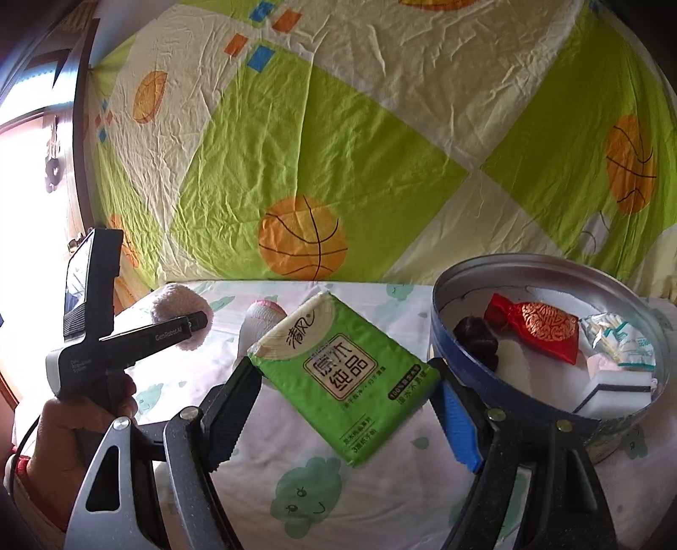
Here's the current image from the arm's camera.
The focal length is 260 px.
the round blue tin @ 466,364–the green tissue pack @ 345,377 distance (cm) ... 9
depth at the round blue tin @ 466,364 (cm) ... 15
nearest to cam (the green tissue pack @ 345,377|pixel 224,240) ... green tissue pack @ 345,377
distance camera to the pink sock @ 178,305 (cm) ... 23
